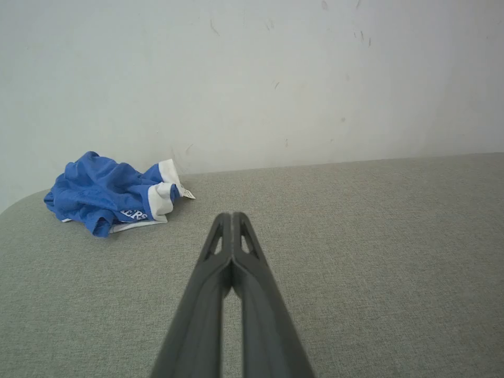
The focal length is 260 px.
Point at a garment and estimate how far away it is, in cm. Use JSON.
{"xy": [114, 193], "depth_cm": 31.1}
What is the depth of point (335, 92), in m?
0.546
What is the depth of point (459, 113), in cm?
58.8
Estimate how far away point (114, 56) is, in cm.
48.5
